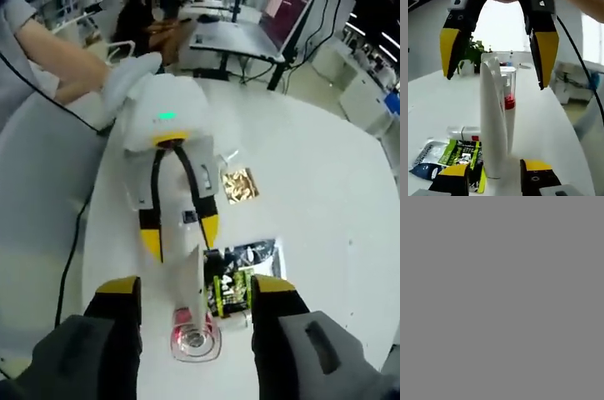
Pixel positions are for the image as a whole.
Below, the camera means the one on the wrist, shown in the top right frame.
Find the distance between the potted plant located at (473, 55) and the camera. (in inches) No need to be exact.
33 inches.
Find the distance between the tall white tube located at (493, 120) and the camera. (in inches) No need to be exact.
4 inches.
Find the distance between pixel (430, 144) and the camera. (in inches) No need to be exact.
9 inches.
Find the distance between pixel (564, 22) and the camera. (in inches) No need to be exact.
75 inches.
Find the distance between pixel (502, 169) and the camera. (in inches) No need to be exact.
5 inches.
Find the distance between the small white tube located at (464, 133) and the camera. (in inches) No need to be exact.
9 inches.
